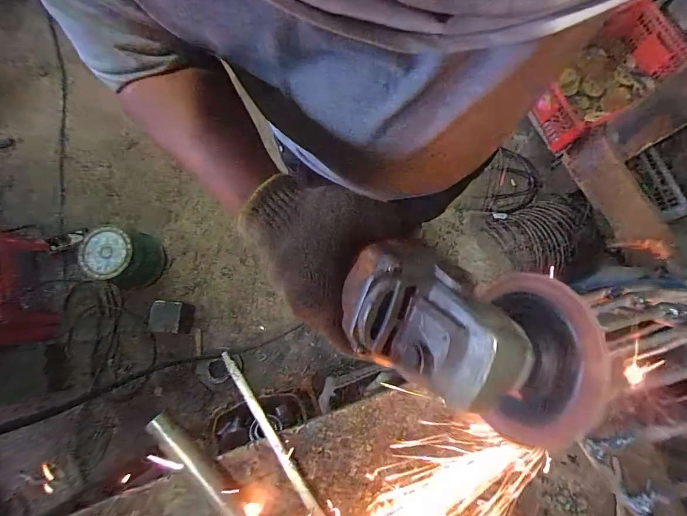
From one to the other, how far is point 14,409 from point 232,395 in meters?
0.663

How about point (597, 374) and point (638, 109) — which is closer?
point (597, 374)

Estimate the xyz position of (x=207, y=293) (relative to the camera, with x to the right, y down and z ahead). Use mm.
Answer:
(-469, 122, 1221)

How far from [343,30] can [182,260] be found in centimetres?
123.9

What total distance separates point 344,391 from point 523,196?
0.923m

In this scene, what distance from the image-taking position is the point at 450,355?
0.172 meters

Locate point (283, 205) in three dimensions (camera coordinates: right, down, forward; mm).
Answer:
(-44, -38, 257)

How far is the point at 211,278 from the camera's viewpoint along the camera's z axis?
4.069 feet

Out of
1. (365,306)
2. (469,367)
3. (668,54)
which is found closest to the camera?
(469,367)

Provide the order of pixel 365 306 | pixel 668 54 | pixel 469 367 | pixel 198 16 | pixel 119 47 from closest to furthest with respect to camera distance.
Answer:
1. pixel 469 367
2. pixel 365 306
3. pixel 198 16
4. pixel 119 47
5. pixel 668 54

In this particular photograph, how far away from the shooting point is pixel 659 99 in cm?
90.4

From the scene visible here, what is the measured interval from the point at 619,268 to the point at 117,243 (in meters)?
1.581

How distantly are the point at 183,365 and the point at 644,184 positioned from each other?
1559 mm

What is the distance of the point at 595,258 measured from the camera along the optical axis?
1.178m

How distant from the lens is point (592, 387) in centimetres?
16.6

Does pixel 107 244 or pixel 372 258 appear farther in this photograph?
pixel 107 244

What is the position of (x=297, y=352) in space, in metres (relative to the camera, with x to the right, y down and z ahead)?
(-0.156, 0.318, 1.198)

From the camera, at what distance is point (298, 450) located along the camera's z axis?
12.82 inches

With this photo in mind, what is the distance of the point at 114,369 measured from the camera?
1.171 metres

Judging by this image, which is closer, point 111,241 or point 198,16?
point 198,16

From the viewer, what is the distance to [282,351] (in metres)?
1.184

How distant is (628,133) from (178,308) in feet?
4.727

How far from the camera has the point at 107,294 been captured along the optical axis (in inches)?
44.67
